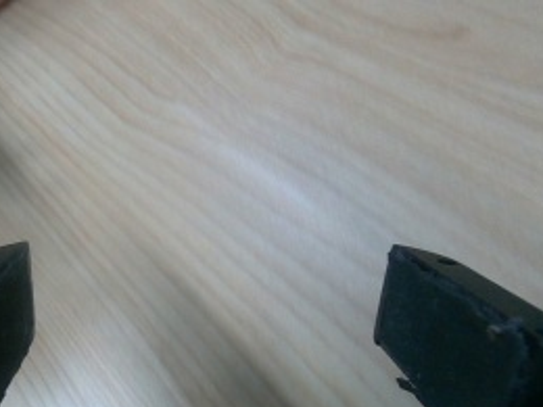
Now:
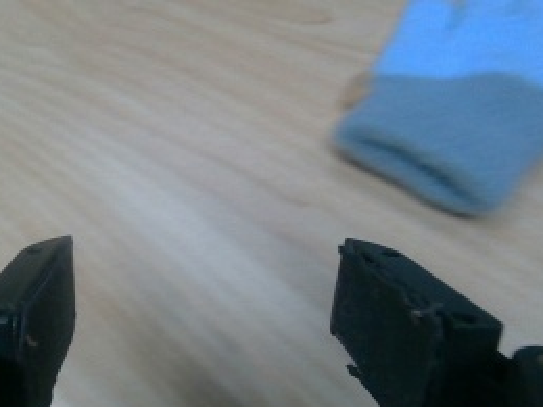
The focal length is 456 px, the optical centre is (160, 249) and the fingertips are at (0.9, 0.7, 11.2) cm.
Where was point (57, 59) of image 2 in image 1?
[198, 120]
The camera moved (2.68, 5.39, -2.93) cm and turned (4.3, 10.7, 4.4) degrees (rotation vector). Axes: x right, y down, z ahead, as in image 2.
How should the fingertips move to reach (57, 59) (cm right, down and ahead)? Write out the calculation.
Match in image 1: (198, 120)
Lens distortion: small
Without the rotation = (198, 120) rotated by (-4.3, -10.7, -4.4) degrees = (104, 157)
Shift in y = 157 - 59 = 98 px
Pixels from centre = 157 - 249 = -92 px
Depth = (focal length * move down - pixels from centre * move ahead) / shift = (456 * 5.39 - (-92) * (-2.93)) / 98 = (2457.84 - 269.56) / 98 = 2188.28 / 98 = 22.3 cm
Right of the camera = (x - centre x) * depth / focal length = (57 - 160) * 22.3 / 456 = -5.0 cm
Down from the camera = (y - centre y) * depth / focal length = (59 - 249) * 22.3 / 456 = -9.3 cm
Offset = (right, down, depth) - fingertips = (-5.0, -9.3, 22.3) - (0.9, 0.7, 11.2) = (-5.9, -10.0, 11.1) cm
Between the fingers? no
